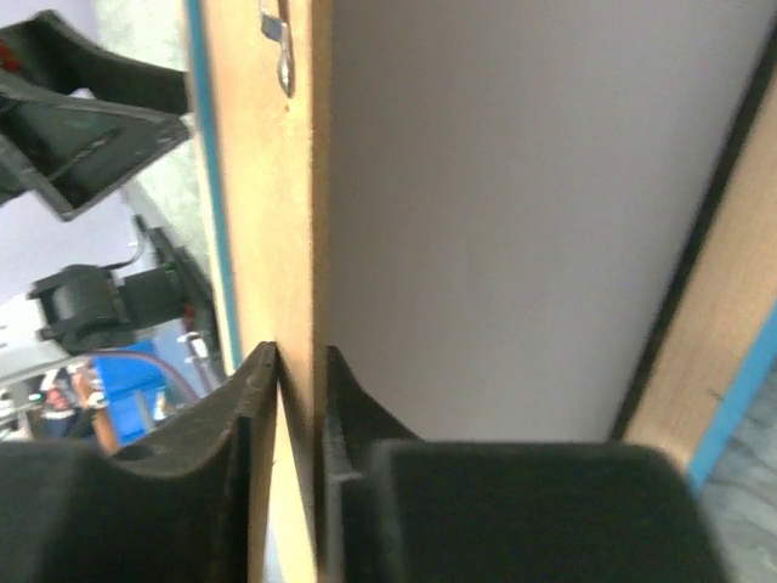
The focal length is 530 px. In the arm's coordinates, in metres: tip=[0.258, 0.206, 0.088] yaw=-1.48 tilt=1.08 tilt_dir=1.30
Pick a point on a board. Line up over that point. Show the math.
Board: pixel (763, 230)
Where the gripper would land: (503, 283)
Gap right in the image: about 0.062 m
Gap up in the image: about 0.047 m
Image right, in the arm's axes = (cos(yaw), sin(yaw)) = (cos(-1.48), sin(-1.48)) = (0.091, -0.996)
Image up, in the arm's axes = (-sin(yaw), cos(yaw)) = (0.996, 0.091)
Move = gap right * image right + gap up * image up = 0.062 * (0.091, -0.996) + 0.047 * (0.996, 0.091) = (0.052, -0.057) m
Goal = tip + move = (0.258, 0.206) + (0.052, -0.057) = (0.310, 0.149) m
Distance to move = sqrt(0.052^2 + (-0.057)^2) = 0.077 m
Lined up to begin with (within 0.02 m)? 0.077 >= 0.02, so no
